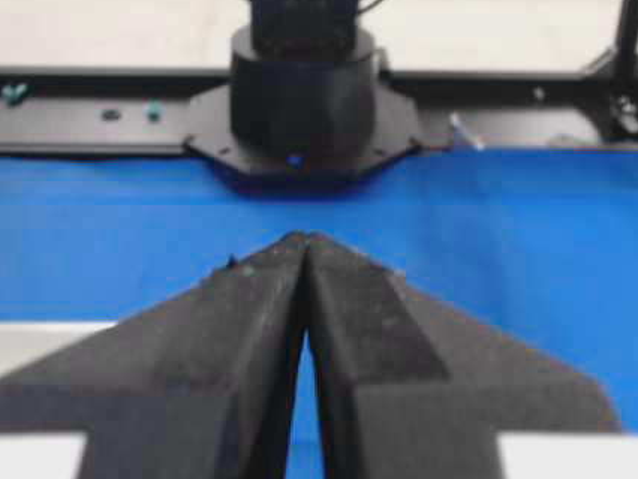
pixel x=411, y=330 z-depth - 0.11 metres
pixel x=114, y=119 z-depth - 0.88 metres
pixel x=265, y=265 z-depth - 0.14 metres
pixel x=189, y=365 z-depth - 0.10 metres
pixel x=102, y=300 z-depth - 0.64 metres
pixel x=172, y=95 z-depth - 0.93 metres
